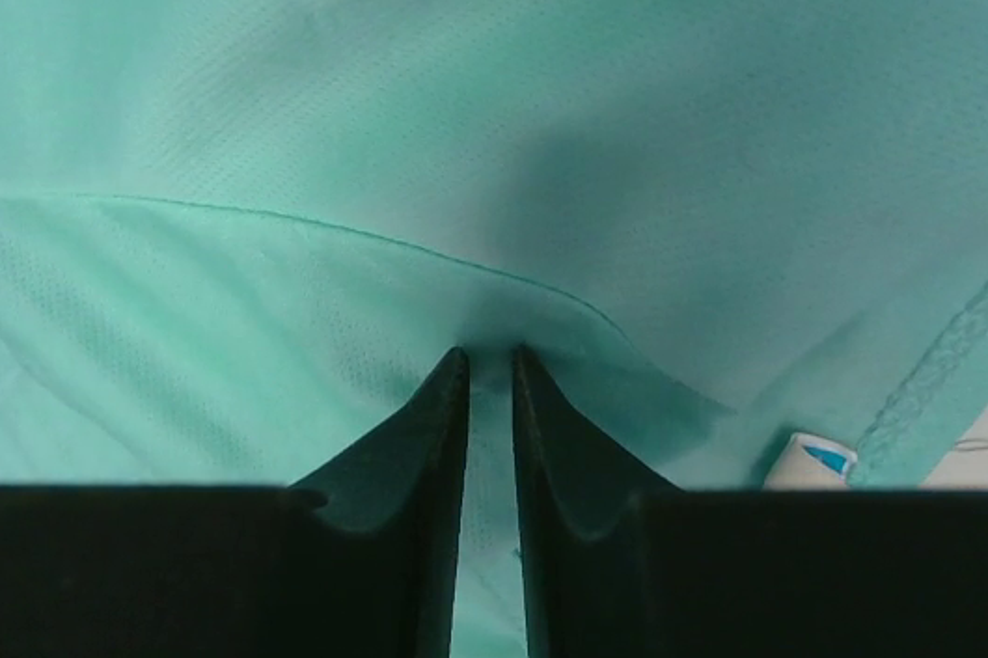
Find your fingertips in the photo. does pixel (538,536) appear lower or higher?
In the photo, pixel (538,536) appears lower than the fingertips.
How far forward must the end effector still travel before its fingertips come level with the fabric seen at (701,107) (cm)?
1.6 cm ahead.
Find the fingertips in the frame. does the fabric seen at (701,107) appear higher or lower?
In the frame, the fabric seen at (701,107) appears higher than the fingertips.
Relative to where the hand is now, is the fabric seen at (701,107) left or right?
Easy: right.
